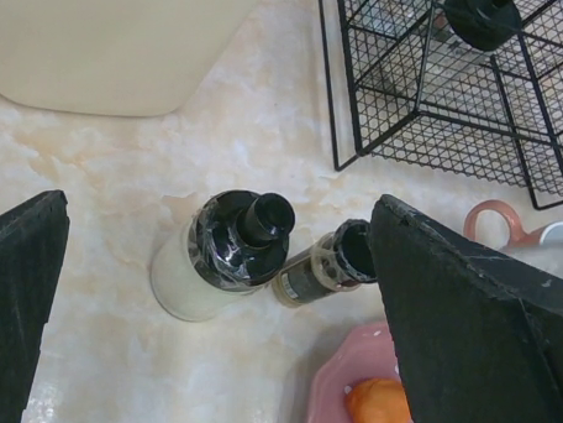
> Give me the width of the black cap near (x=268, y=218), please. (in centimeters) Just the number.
3.2
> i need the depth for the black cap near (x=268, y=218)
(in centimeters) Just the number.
28.2
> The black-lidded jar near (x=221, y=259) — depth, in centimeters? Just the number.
29.8
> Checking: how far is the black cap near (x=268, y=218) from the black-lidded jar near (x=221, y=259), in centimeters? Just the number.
3.8
